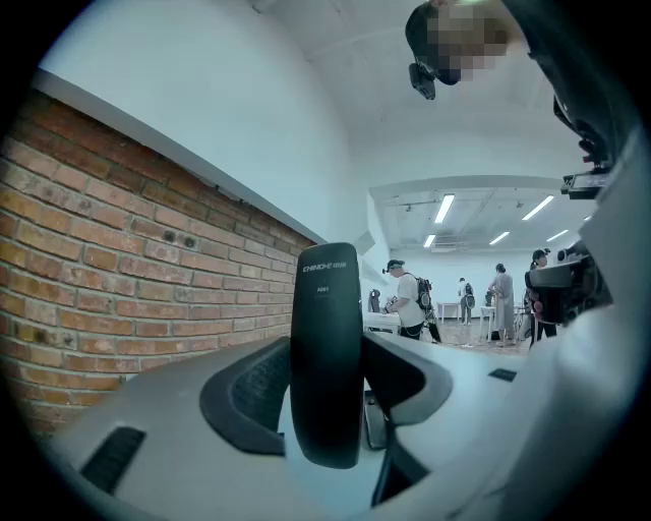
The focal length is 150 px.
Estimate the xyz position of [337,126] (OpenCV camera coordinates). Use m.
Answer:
(0.119, -1.387, 1.305)

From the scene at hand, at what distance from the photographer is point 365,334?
0.337ft

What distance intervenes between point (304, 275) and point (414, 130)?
2.13 m

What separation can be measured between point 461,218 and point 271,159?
4863 millimetres

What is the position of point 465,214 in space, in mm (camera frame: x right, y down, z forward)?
(3633, -1180, 3100)

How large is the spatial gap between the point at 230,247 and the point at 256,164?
1.114 ft

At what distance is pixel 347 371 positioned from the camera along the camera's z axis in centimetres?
9.1

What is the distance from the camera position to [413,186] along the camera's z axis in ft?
4.42

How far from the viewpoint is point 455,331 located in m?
3.72

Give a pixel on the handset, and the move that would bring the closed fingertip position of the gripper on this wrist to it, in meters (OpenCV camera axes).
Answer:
(327, 350), offset (-0.007, 0.009, -0.014)

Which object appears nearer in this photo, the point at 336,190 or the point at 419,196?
the point at 336,190

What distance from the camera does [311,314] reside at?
0.341 ft

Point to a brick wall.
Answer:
(122, 296)

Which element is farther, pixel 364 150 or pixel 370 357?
pixel 364 150

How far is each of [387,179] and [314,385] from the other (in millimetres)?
1687

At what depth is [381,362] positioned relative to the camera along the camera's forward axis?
0.272ft

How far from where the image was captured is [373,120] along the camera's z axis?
1566 millimetres

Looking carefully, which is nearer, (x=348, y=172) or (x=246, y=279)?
(x=246, y=279)

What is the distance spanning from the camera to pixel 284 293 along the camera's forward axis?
830 millimetres
